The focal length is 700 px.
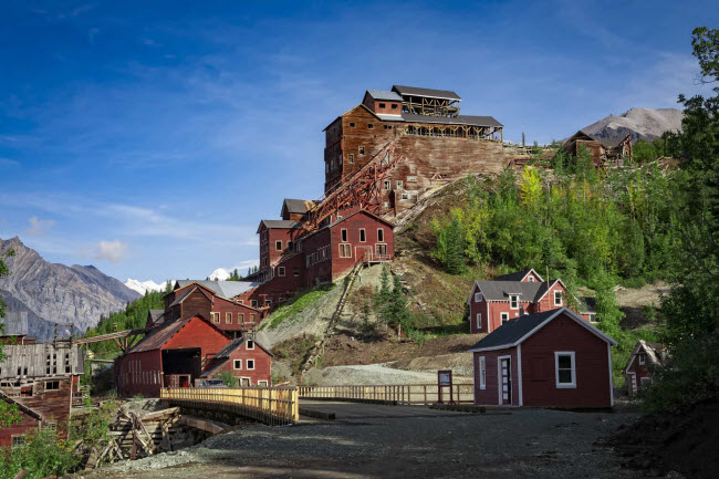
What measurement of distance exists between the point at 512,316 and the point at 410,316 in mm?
9711

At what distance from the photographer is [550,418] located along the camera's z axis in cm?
2456

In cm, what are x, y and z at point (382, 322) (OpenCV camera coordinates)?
(222, 813, 6812)

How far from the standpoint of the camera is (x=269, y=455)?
1714 cm

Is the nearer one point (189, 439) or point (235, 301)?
point (189, 439)

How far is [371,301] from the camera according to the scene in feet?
238

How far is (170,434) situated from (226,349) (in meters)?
15.8

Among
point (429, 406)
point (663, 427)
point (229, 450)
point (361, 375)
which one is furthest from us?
point (361, 375)

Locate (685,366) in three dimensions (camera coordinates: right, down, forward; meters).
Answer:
(8.04, 3.14, 17.17)

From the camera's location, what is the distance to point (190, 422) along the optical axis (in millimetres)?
40500

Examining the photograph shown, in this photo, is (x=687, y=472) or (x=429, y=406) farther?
(x=429, y=406)

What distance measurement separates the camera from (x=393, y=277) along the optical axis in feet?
250

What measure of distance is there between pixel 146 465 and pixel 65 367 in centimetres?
3669

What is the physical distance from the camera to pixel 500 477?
43.3 ft

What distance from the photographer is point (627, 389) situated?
149 ft

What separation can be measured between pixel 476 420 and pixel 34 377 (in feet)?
118

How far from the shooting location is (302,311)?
75.6m

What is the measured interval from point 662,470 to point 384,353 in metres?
50.7

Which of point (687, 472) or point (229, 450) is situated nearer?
point (687, 472)

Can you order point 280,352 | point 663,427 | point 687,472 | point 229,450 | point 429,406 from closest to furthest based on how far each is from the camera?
point 687,472
point 663,427
point 229,450
point 429,406
point 280,352

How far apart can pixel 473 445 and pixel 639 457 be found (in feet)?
15.5

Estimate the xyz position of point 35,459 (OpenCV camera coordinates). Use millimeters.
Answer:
(-16415, 11168, 35281)

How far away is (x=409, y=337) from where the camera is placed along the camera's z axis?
65875mm
